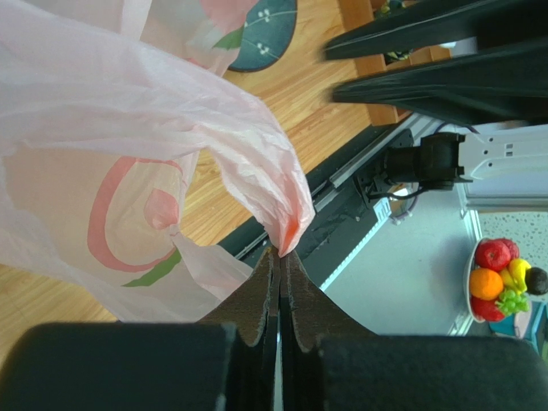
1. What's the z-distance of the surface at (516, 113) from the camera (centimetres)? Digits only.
15.3
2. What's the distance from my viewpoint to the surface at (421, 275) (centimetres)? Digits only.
76.2
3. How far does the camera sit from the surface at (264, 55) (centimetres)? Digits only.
45.0
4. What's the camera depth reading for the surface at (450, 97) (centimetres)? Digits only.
15.4
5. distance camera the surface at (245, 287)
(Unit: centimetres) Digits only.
9.9
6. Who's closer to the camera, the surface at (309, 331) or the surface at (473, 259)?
surface at (309, 331)
